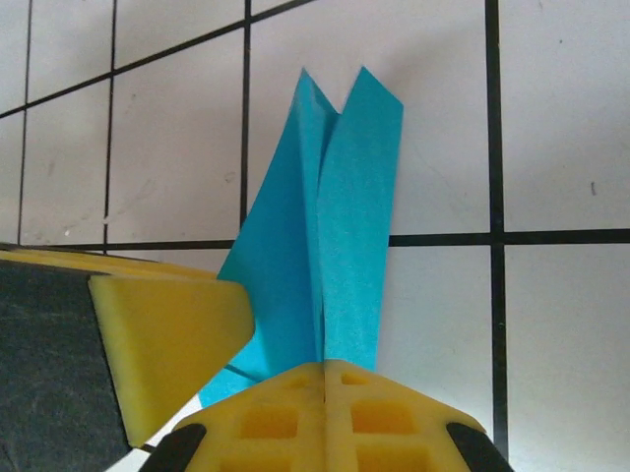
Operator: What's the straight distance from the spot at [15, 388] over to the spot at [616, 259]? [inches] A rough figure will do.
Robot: Around 6 inches
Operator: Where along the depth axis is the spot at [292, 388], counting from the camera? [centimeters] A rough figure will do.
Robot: Around 8 centimeters
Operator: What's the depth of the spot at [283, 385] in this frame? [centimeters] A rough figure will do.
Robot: Around 8 centimeters
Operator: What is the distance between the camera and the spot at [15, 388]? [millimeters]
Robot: Around 70 millimeters
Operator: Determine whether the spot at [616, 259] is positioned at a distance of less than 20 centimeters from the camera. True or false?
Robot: True
